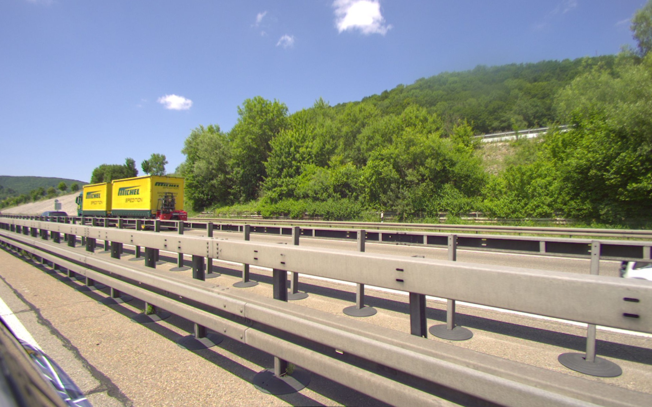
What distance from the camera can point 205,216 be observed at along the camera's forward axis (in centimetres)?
4072

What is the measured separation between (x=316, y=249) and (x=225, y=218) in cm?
2678

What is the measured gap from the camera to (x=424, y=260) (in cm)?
1018

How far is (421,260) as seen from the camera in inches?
391

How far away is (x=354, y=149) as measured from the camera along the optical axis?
33081mm

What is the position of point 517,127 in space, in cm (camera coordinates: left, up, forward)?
(-1777, 662, 3062)

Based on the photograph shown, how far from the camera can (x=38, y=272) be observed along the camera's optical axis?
8138mm

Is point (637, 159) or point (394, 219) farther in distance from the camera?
point (394, 219)

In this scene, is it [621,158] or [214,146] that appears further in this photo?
[214,146]

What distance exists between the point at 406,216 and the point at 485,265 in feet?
49.2

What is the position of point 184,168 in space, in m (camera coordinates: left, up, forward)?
(19.25, 4.71, 47.63)

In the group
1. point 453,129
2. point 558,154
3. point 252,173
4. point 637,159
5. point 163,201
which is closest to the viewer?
point 637,159

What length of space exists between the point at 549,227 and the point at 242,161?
3009 cm

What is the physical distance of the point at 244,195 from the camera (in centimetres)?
3851

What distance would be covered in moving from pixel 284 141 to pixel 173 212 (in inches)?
538

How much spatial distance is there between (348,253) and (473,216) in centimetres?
1346

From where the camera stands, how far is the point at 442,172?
76.8 ft

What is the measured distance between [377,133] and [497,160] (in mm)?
10370

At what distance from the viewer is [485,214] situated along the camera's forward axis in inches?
836

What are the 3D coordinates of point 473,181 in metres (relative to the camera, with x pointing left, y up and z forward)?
(-9.83, 1.27, 21.85)

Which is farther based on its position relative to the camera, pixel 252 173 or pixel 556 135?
pixel 252 173

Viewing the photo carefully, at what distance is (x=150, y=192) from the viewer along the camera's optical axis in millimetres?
24598

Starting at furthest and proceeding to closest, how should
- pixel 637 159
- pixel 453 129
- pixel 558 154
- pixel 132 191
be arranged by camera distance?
pixel 453 129 → pixel 132 191 → pixel 558 154 → pixel 637 159
